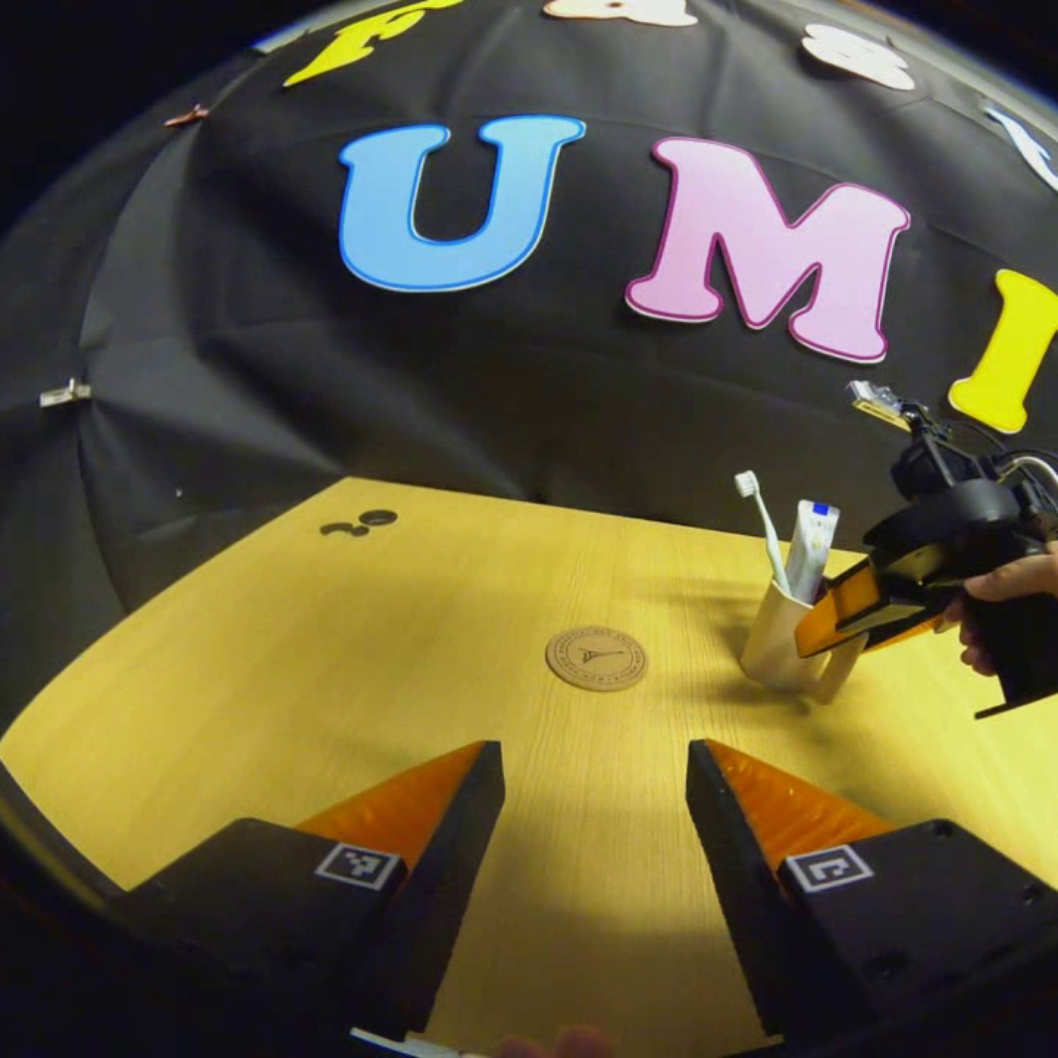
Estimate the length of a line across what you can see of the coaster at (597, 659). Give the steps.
Physical span ≈ 8.8 cm
Edge pixels: (545, 659), (647, 659)
Span in pixels = 647 − 545 = 102 px
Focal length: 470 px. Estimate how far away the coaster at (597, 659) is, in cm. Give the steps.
Distance from the camera = focal length × physical span ÷ span in pixels = 470 × 8.8 ÷ 102 = 40.5 cm
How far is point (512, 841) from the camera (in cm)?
21.3
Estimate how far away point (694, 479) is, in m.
0.66
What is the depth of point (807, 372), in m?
0.55
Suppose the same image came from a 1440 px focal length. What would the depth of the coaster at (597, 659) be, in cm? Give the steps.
Distance from the camera = focal length × physical span ÷ span in pixels = 1440 × 8.8 ÷ 102 = 124.2 cm
